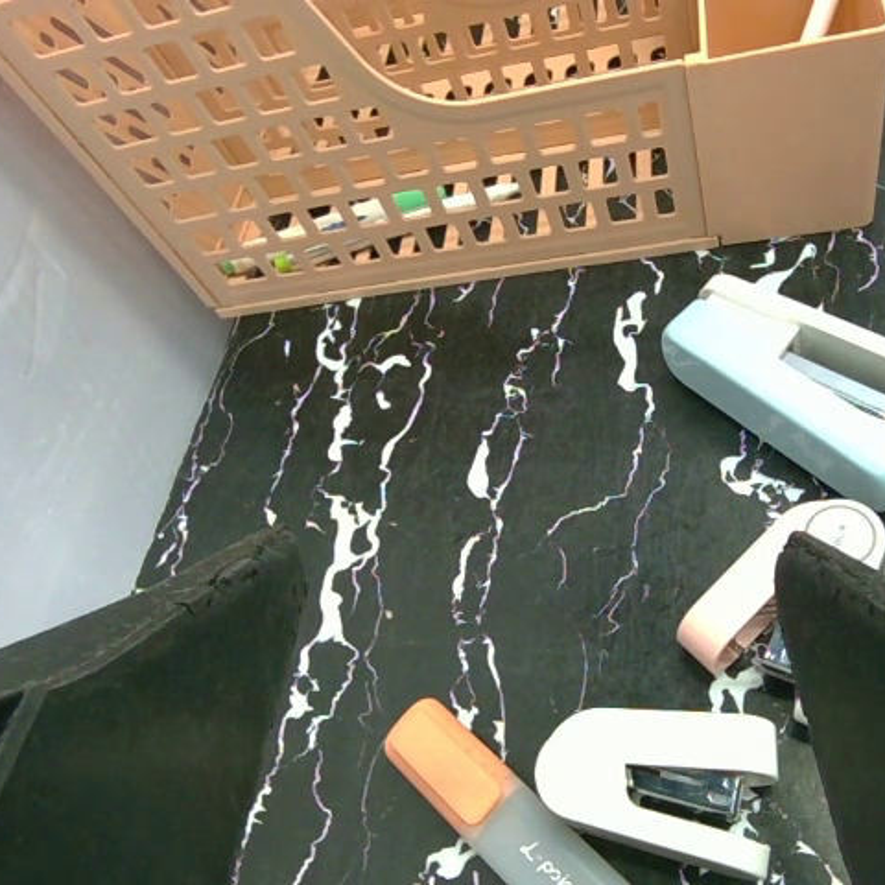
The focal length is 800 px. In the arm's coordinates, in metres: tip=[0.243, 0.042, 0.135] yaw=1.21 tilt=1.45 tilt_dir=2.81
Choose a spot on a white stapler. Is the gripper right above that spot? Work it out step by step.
White stapler: pixel (631, 764)
Where the gripper would land: (638, 714)
Error right in the image ≈ 0.000 m
Error up in the image ≈ -0.020 m
Image right, in the arm's axes = (cos(yaw), sin(yaw)) = (cos(1.21), sin(1.21)) = (0.353, 0.936)
Image up, in the arm's axes = (-sin(yaw), cos(yaw)) = (-0.936, 0.353)
Move = error right × image right + error up × image up = 0.000 × (0.353, 0.936) + (-0.020) × (-0.936, 0.353) = (0.019, -0.007) m
Target = tip + move = (0.243, 0.042) + (0.019, -0.007) = (0.262, 0.035) m
Distance to move = √(0.019² + (-0.007)²) = 0.02025 m
Lined up (within 0.02 m)? 0.02025 ≥ 0.02, so no
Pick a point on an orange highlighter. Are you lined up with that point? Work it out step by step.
Orange highlighter: pixel (474, 791)
Where the gripper would land: (638, 714)
Error right in the image ≈ -0.049 m
Error up in the image ≈ -0.024 m
Image right, in the arm's axes = (cos(yaw), sin(yaw)) = (cos(1.21), sin(1.21)) = (0.353, 0.936)
Image up, in the arm's axes = (-sin(yaw), cos(yaw)) = (-0.936, 0.353)
Move = error right × image right + error up × image up = -0.049 × (0.353, 0.936) + (-0.024) × (-0.936, 0.353) = (0.005, -0.054) m
Target = tip + move = (0.243, 0.042) + (0.005, -0.054) = (0.248, -0.012) m
Distance to move = √(0.005² + (-0.054)²) = 0.054 m
Lined up (within 0.02 m)? 0.054 ≥ 0.02, so no
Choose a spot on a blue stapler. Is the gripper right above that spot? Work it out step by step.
Blue stapler: pixel (832, 391)
Where the gripper would land: (638, 714)
Error right in the image ≈ 0.075 m
Error up in the image ≈ 0.095 m
Image right, in the arm's axes = (cos(yaw), sin(yaw)) = (cos(1.21), sin(1.21)) = (0.353, 0.936)
Image up, in the arm's axes = (-sin(yaw), cos(yaw)) = (-0.936, 0.353)
Move = error right × image right + error up × image up = 0.075 × (0.353, 0.936) + 0.095 × (-0.936, 0.353) = (-0.062, 0.104) m
Target = tip + move = (0.243, 0.042) + (-0.062, 0.104) = (0.181, 0.146) m
Distance to move = √((-0.062)² + 0.104²) = 0.121 m
Lined up (within 0.02 m)? 0.121 ≥ 0.02, so no
